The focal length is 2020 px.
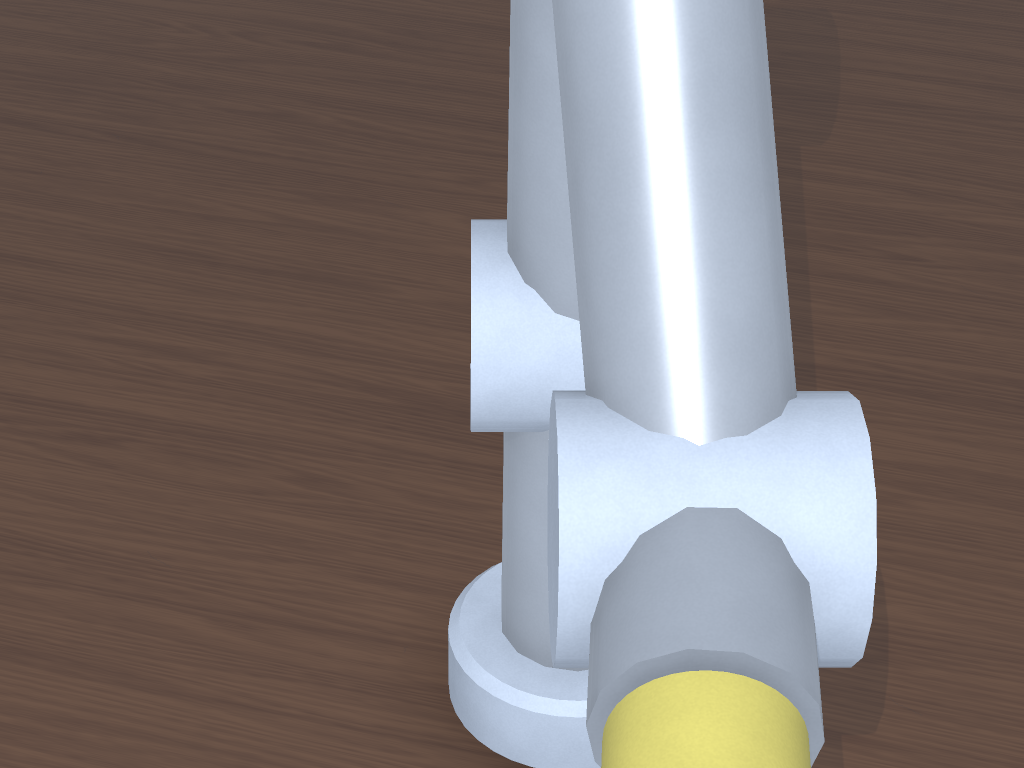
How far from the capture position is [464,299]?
0.974 metres

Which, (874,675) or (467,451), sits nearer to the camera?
(874,675)

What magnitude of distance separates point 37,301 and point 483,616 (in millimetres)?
341

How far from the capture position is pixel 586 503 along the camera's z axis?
47.6cm

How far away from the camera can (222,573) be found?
0.807m

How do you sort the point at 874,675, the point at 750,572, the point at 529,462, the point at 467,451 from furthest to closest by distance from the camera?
the point at 467,451 > the point at 874,675 > the point at 529,462 > the point at 750,572

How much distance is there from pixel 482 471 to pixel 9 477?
0.657ft

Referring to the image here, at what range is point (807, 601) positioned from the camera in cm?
47.1

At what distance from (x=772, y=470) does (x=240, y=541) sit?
0.386 meters

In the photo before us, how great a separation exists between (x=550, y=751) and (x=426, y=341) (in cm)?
28.3

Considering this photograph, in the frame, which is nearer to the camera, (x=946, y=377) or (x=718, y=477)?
(x=718, y=477)

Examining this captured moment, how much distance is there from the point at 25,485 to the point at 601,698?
46.1cm

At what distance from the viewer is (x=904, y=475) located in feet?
2.838

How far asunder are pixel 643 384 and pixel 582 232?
42 millimetres

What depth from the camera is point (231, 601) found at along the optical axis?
79.3 cm

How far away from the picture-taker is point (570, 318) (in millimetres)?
626

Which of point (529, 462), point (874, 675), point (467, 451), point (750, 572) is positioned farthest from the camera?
point (467, 451)

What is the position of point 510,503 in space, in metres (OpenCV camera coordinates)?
(-0.001, 0.041, 0.689)

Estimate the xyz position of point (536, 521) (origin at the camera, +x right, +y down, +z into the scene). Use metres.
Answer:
(0.008, 0.046, 0.680)

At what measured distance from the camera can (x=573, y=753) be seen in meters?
0.710

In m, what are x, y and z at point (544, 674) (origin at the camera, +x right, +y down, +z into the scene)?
(0.011, 0.102, 0.711)

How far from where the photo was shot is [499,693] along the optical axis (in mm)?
707
